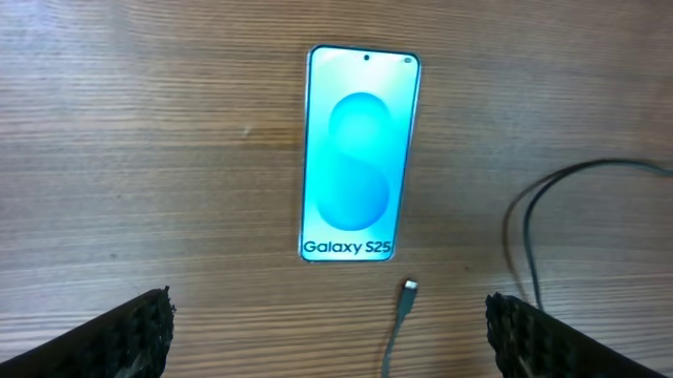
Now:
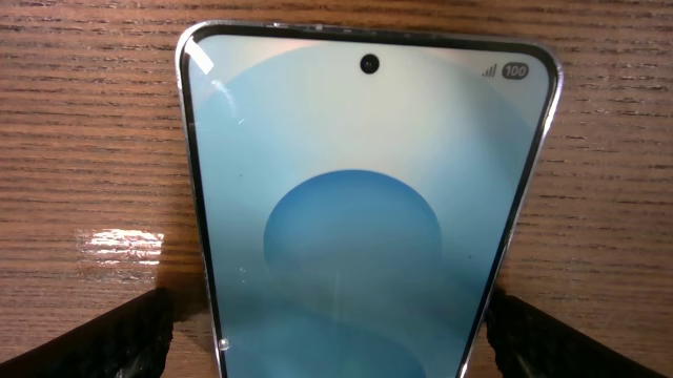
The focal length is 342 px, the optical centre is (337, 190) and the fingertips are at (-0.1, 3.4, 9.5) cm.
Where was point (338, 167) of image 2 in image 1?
[356, 91]
